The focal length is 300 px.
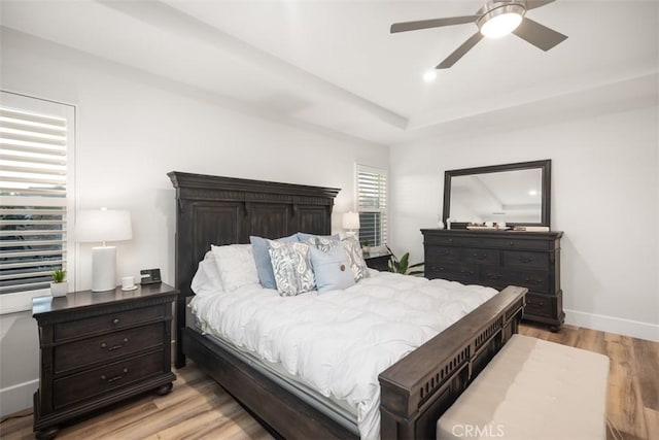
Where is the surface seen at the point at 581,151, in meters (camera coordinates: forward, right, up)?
(3.66, 3.07, 0.83)

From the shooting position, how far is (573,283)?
12.3 feet

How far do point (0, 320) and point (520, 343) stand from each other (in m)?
3.48

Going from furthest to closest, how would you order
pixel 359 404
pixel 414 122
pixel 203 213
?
pixel 414 122 > pixel 203 213 > pixel 359 404

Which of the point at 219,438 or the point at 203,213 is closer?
the point at 219,438

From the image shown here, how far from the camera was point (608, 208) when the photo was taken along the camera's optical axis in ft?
11.5

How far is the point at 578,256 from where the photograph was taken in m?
3.71

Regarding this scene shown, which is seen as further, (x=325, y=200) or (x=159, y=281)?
(x=325, y=200)

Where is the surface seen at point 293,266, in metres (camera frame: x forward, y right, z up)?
(2.44, -0.29, -0.38)

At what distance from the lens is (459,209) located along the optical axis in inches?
179

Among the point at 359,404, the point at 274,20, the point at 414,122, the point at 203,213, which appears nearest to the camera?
the point at 359,404

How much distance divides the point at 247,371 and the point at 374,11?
8.40 feet

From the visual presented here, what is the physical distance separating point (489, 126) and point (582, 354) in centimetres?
327

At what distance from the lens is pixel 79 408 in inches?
74.2

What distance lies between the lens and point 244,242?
3.12m

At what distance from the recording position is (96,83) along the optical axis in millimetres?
2416

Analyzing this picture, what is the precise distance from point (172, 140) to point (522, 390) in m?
3.18

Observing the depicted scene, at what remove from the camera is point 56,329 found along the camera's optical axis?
1.81 metres

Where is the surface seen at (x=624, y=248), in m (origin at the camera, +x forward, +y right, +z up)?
(3.43, 3.37, -0.33)

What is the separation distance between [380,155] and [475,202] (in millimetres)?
1747

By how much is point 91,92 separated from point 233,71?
1119mm

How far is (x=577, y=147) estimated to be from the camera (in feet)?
12.1

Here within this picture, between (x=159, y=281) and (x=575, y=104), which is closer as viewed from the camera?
(x=159, y=281)
